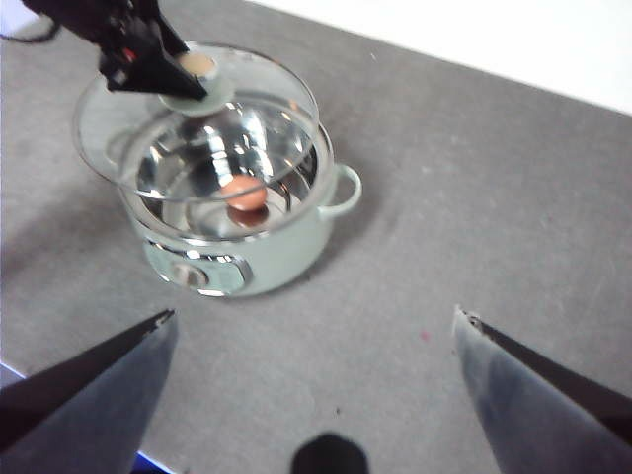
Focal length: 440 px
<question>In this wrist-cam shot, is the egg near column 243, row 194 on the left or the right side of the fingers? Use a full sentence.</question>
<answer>With the gripper as reference, the egg near column 243, row 194 sits to the left.</answer>
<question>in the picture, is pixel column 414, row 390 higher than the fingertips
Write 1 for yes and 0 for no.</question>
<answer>0.</answer>
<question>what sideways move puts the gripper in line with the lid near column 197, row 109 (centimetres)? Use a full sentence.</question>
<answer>Lining my fingers up with the lid near column 197, row 109 takes a sideways move of 14.2 cm left.</answer>
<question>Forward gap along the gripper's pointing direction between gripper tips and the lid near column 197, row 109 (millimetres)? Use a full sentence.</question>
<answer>To be level with the lid near column 197, row 109, the gripper must still advance 411 mm.</answer>
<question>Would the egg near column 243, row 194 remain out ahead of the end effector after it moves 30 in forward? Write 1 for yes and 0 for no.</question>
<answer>0</answer>
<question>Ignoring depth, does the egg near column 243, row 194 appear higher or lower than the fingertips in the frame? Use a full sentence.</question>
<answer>In the frame, the egg near column 243, row 194 appears higher than the fingertips.</answer>
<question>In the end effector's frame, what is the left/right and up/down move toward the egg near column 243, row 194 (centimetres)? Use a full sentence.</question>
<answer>The alignment correction needed for the egg near column 243, row 194 in the end effector's frame is 8.8 cm left and 6.3 cm down.</answer>
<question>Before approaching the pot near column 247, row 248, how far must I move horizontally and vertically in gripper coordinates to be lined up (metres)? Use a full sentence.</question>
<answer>In the gripper frame, pointing the fingers straight at the pot near column 247, row 248 calls for a shift of 0.076 m left and 0.100 m down.</answer>
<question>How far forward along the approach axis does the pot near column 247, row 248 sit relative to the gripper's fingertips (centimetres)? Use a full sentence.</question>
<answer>In the gripper's forward direction, the gap from the tips to the pot near column 247, row 248 measures 29.3 cm.</answer>
